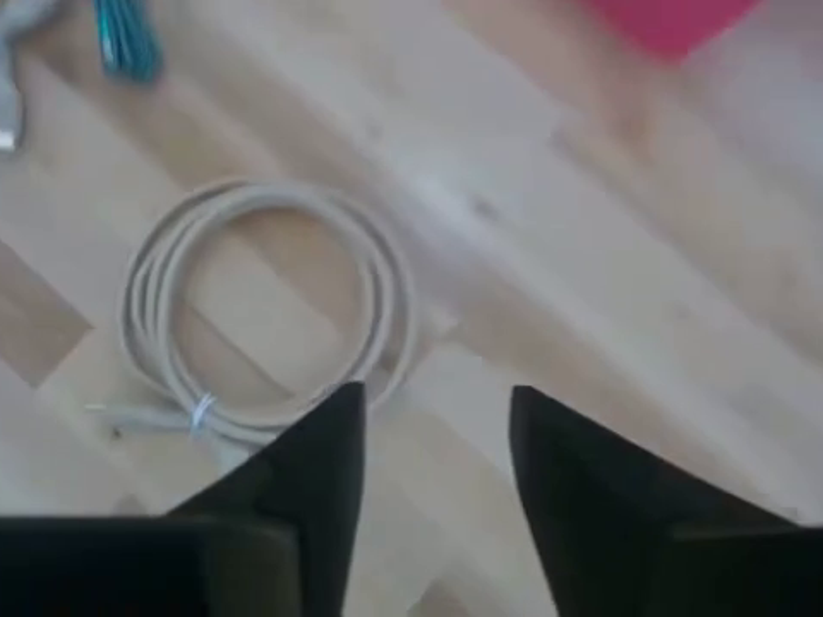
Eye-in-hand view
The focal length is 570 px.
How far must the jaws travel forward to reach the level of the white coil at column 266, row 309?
0.19 m
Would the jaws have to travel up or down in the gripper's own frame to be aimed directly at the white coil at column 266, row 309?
down
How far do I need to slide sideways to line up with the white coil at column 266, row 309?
0.08 m left
